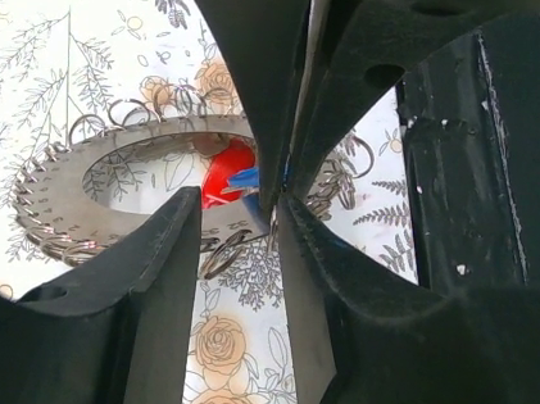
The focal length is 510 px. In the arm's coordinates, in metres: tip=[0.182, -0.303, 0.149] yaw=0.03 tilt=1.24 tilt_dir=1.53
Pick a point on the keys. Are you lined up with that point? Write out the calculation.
Keys: pixel (221, 177)
Where the gripper would land if lowered straight down: (223, 218)
Error right in the image: about 0.012 m
Error up in the image: about 0.042 m
Image right, in the arm's axes = (cos(yaw), sin(yaw)) = (cos(0.03), sin(0.03)) = (1.000, 0.030)
Image up, in the arm's axes = (-sin(yaw), cos(yaw)) = (-0.030, 1.000)
Move = error right * image right + error up * image up = 0.012 * (1.000, 0.030) + 0.042 * (-0.030, 1.000) = (0.011, 0.042) m
New position = tip + move = (0.182, -0.303) + (0.011, 0.042) = (0.193, -0.261) m
Distance to move = sqrt(0.011^2 + 0.042^2) = 0.043 m
Lined up (within 0.02 m)? 0.043 >= 0.02, so no
